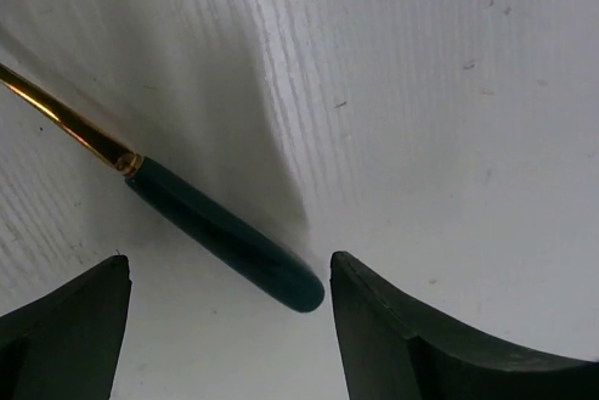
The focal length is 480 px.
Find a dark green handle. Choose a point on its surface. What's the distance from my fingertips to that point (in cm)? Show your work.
Where the fingertips would meet: pixel (229, 266), depth ≈ 14.9 cm
Dark green handle: pixel (213, 225), depth ≈ 15.3 cm
Ahead = object depth - fingertip depth = 15.3 - 14.9 = 0.4 cm
Right of the fingertips ≈ -0.5 cm
Down from the fingertips ≈ -1.2 cm
Distance = √(ahead² + right² + down²) = √(0.4² + (-0.5)² + (-1.2)²) = 1.4 cm
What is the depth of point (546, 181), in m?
0.18
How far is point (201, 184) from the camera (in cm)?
15.4
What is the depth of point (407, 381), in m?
0.08
